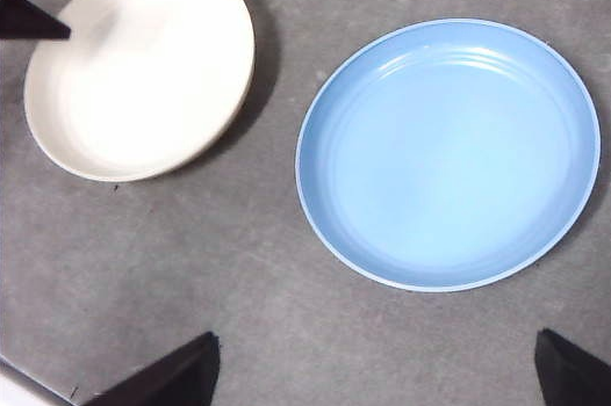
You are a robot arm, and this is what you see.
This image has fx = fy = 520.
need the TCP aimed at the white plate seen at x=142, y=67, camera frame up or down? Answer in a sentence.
Head up to aim at the white plate seen at x=142, y=67.
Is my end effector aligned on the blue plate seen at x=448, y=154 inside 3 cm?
No.
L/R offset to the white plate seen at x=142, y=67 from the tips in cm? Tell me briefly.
Roughly 20.1 cm left.
